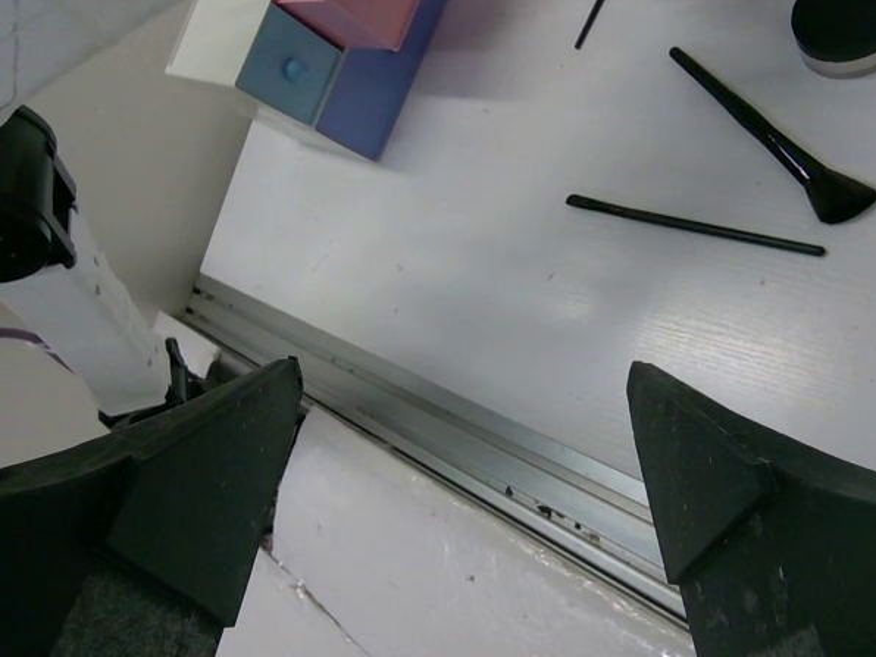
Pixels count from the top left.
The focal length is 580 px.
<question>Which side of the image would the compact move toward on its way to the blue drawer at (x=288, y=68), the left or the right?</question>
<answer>Left</answer>
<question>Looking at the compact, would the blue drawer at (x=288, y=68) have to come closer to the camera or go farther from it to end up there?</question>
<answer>Closer</answer>
